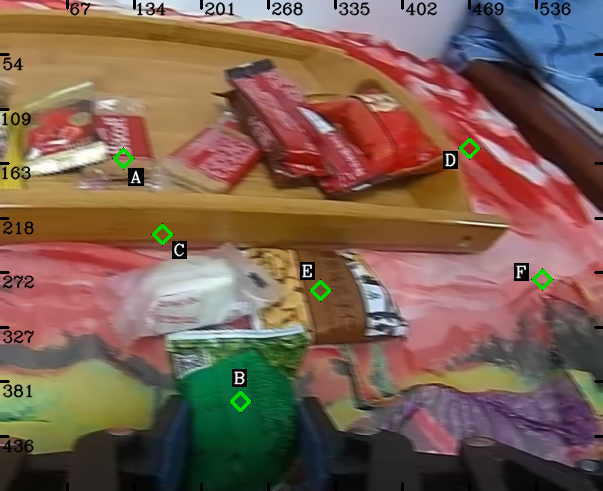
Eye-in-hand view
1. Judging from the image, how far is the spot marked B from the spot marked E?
About 8.9 cm.
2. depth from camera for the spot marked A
About 23.2 cm.
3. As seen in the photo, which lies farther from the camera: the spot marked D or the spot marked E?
The spot marked D.
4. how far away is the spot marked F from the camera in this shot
About 32.1 cm.
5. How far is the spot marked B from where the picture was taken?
About 14.1 cm.
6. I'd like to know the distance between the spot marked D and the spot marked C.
About 30.4 cm.
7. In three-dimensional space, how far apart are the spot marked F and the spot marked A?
About 26.7 cm.
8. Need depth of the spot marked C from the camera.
About 21.1 cm.
